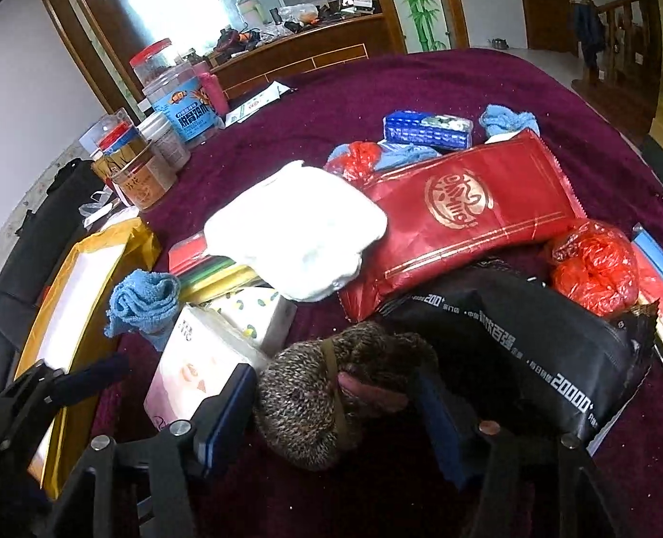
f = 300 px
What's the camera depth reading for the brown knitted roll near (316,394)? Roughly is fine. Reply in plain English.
Approximately 10 centimetres.
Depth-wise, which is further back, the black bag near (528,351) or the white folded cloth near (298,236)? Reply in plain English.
the white folded cloth
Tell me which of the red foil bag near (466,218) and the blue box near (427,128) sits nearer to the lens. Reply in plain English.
The red foil bag, it seems.
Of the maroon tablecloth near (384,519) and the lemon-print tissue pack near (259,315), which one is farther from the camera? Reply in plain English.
The more distant is the lemon-print tissue pack.
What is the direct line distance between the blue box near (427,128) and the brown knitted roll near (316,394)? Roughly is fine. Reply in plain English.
It comes to 21 centimetres.
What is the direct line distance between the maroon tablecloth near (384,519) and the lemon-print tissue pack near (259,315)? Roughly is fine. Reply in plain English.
That's roughly 12 centimetres.
